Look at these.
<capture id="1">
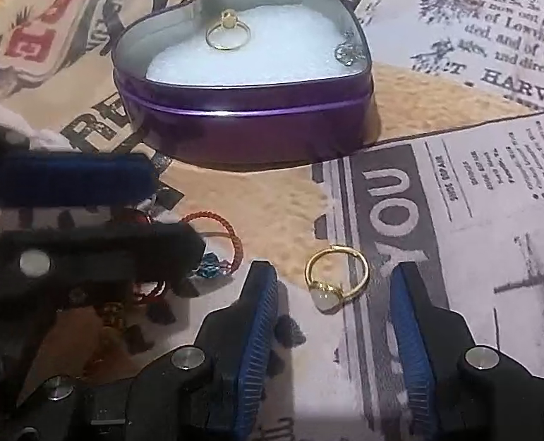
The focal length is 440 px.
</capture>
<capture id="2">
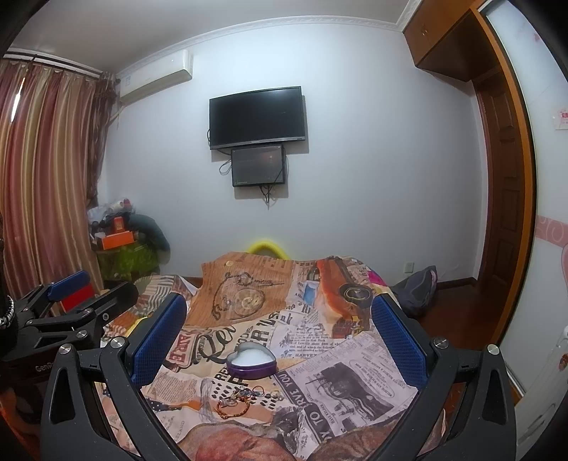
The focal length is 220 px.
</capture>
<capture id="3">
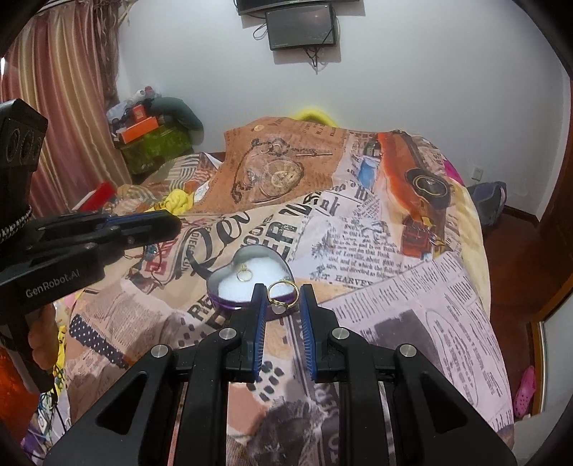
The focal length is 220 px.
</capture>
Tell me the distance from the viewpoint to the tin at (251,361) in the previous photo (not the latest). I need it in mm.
401 millimeters.

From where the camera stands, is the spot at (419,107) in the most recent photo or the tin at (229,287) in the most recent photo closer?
The tin at (229,287) in the most recent photo.

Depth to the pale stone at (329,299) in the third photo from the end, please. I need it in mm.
127 millimeters.

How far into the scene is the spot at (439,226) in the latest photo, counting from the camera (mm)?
430 millimeters.

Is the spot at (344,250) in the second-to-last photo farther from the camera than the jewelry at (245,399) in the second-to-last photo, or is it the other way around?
The spot at (344,250) in the second-to-last photo.

